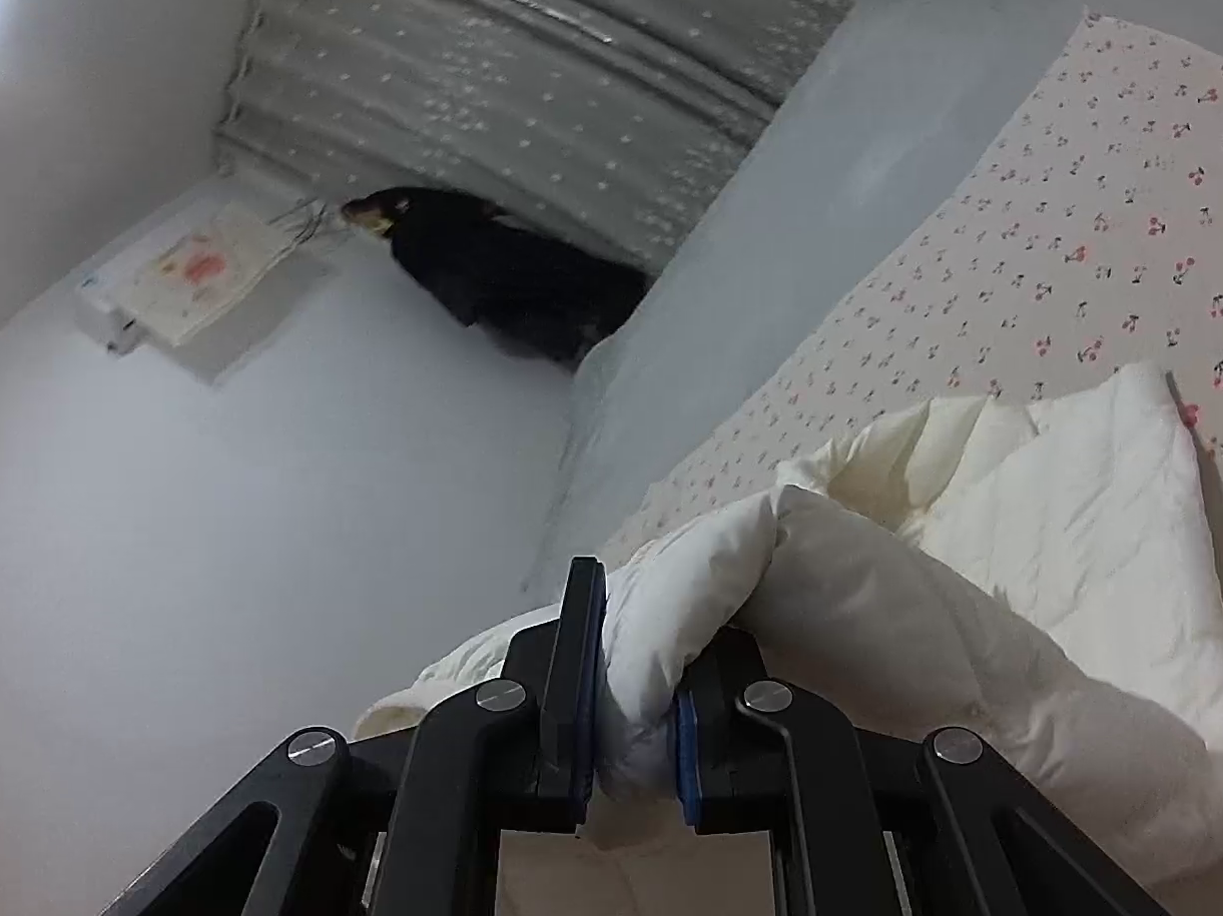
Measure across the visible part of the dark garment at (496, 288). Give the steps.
Physical span ≈ 40.4 cm
Edges: (481, 322), (523, 228)
Apparent span = √((523 - 481)² + (322 - 228)²) = 103 px
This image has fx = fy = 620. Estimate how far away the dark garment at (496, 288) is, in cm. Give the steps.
Depth = focal length · physical span / apparent span = 620 · 40.4 / 103 = 243.2 cm
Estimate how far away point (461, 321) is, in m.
2.326
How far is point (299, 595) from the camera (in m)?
1.538
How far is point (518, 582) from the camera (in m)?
1.907
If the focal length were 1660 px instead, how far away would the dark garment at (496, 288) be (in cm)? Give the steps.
Depth = focal length · physical span / apparent span = 1660 · 40.4 / 103 = 651.1 cm
